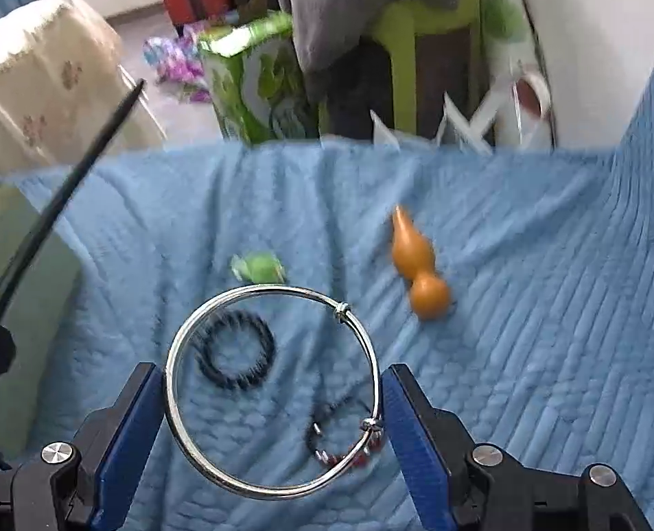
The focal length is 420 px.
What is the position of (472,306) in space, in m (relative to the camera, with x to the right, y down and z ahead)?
(0.100, 0.028, 0.277)

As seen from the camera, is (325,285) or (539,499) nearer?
(539,499)

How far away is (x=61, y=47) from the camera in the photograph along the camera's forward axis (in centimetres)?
56.8

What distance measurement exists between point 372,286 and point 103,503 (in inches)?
9.48

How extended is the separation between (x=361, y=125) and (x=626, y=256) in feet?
2.196

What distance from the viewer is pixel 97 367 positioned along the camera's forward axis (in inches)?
10.51

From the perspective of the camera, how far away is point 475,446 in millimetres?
82

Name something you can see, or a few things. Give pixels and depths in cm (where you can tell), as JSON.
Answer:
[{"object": "blue cover", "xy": [579, 339], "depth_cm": 25.6}, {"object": "silver bangle", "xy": [272, 394]}]

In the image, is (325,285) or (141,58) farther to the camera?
(141,58)

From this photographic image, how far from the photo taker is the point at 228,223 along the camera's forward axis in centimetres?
32.6

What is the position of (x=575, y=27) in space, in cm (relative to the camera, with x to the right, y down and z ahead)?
(38.3, -34.2, 47.2)

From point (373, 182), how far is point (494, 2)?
52.7 centimetres

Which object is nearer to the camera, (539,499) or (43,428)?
(539,499)

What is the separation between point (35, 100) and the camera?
523mm

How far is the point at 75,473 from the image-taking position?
65mm

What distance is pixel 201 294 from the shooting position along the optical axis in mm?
291

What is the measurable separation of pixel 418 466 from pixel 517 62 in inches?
27.90

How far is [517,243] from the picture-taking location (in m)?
0.303
